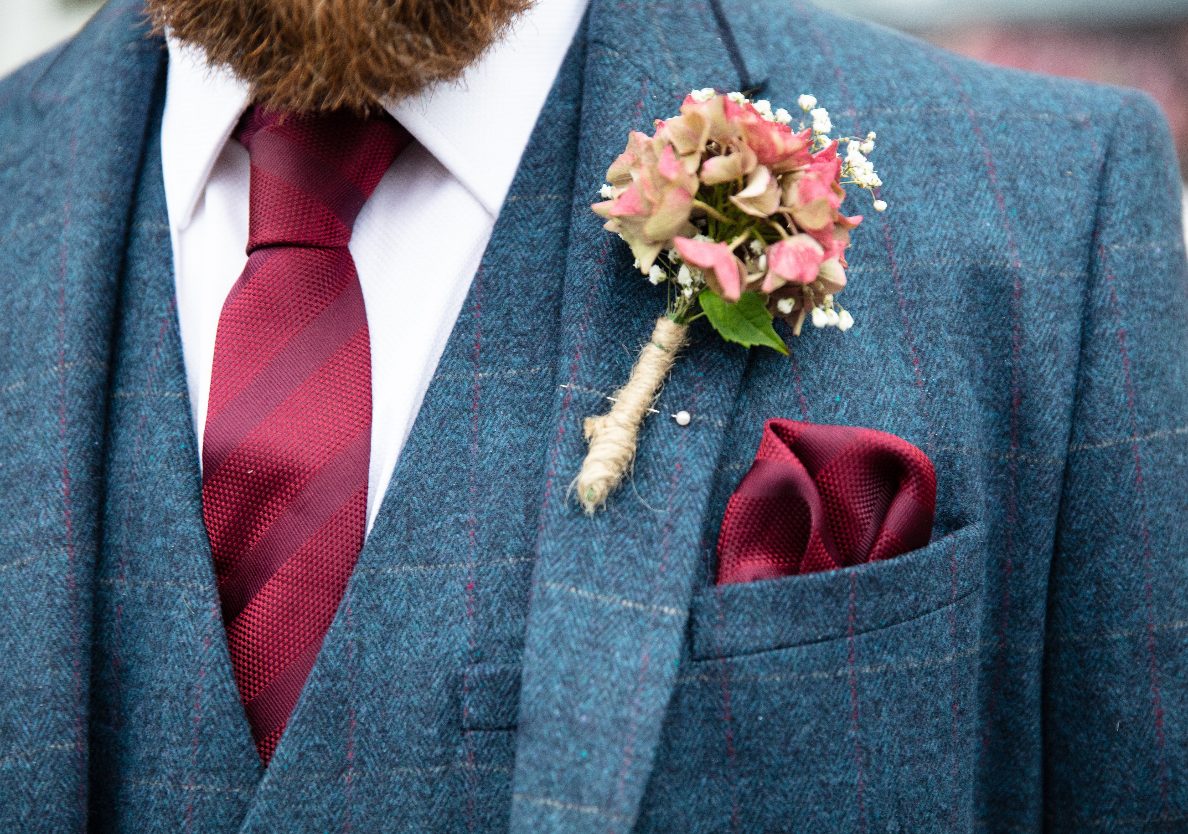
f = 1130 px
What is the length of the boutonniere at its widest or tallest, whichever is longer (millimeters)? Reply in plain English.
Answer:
The overall length of the boutonniere works out to 134 mm.
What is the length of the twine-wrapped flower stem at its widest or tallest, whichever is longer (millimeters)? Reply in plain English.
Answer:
The overall length of the twine-wrapped flower stem works out to 63 mm.
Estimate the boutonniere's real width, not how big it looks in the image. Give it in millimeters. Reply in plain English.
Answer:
A gripper closing on the boutonniere needs an opening of about 82 mm.
